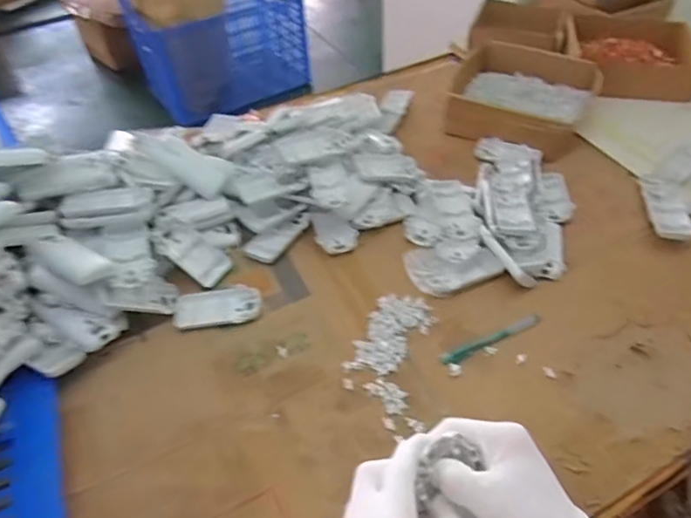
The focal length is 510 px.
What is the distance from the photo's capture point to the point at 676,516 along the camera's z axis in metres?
0.745

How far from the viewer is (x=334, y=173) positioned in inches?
26.53

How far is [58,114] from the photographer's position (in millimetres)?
2038

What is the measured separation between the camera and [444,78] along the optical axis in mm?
876

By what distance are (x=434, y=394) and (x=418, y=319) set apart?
0.093m

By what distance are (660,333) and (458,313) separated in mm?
223

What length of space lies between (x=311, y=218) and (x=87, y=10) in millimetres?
1862

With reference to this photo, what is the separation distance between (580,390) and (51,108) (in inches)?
86.82

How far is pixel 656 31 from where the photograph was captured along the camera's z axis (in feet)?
2.813

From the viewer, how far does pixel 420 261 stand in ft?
2.086

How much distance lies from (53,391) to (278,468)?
0.248m

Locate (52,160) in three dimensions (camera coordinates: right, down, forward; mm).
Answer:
(-323, -110, 583)

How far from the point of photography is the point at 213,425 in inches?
20.43

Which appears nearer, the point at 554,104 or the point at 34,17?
the point at 554,104

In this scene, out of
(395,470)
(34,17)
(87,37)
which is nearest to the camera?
(395,470)

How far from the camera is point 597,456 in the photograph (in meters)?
0.476

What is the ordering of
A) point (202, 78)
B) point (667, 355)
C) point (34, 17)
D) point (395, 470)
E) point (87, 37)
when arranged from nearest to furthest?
1. point (395, 470)
2. point (667, 355)
3. point (202, 78)
4. point (87, 37)
5. point (34, 17)

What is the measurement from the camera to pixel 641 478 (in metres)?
0.465

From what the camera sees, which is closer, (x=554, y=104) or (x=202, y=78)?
(x=554, y=104)

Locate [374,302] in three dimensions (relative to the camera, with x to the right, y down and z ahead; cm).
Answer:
(3.5, 5.1, 60.9)

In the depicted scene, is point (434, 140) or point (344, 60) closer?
point (434, 140)

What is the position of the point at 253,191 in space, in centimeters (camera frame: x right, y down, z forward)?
(-11.6, -8.6, 65.9)

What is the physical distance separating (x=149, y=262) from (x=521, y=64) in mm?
656
